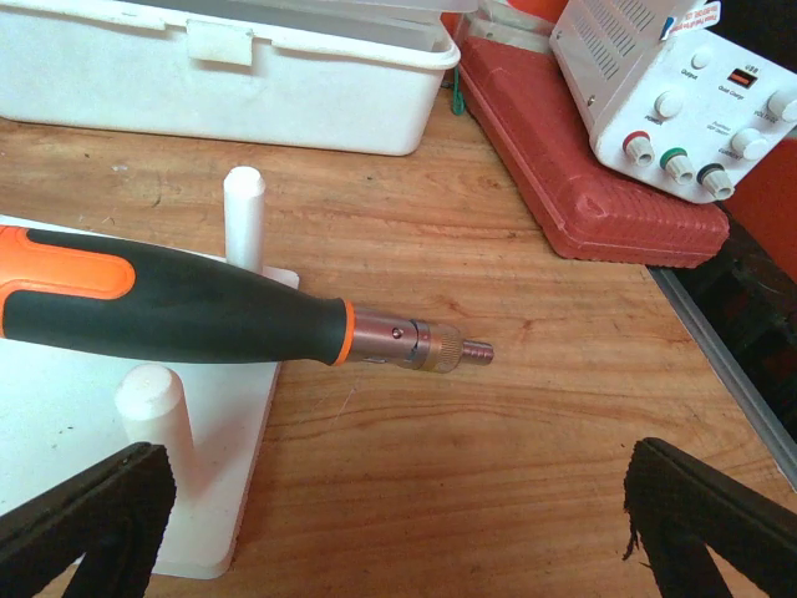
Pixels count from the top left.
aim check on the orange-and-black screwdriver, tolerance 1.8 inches No
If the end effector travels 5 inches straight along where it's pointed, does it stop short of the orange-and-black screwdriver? No
